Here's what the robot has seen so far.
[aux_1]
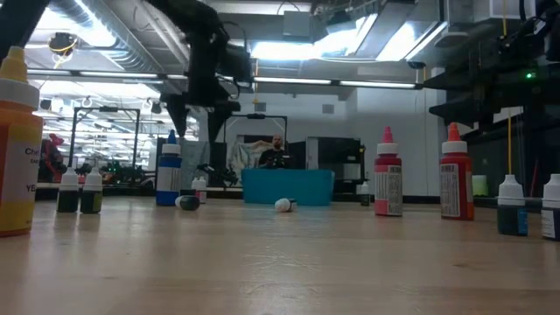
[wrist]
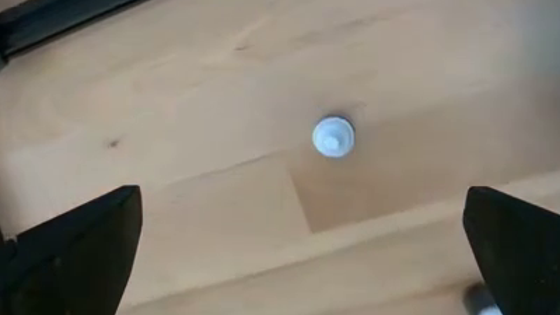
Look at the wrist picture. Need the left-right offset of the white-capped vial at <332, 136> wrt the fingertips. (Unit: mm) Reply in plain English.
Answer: 27 mm right, more or less.
